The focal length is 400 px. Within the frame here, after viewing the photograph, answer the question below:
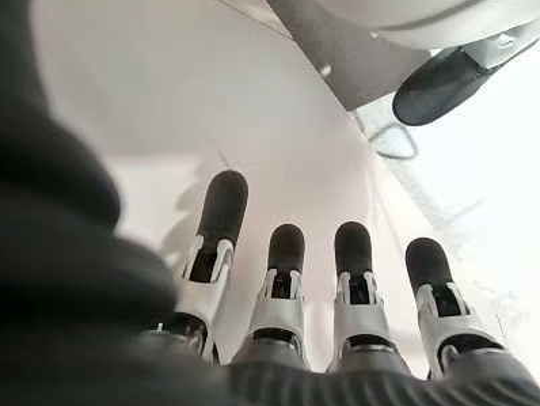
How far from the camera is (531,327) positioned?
52.0cm

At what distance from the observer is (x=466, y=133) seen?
0.516m

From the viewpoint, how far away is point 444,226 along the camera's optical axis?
0.546m

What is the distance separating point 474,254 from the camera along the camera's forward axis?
0.539 metres

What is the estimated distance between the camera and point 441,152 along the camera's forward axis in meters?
0.531

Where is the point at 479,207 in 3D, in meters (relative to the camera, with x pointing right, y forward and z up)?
(0.281, 0.526, -0.005)

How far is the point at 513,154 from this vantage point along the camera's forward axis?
0.500 meters

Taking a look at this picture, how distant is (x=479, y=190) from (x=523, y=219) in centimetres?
6.6

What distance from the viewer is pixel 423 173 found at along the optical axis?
54.5 centimetres

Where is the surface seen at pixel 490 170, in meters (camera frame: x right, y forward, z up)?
(0.286, 0.513, 0.042)

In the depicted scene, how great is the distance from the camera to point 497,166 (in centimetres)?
50.9

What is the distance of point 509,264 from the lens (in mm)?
522

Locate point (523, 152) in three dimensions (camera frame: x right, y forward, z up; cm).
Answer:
(31.7, 49.6, 6.3)
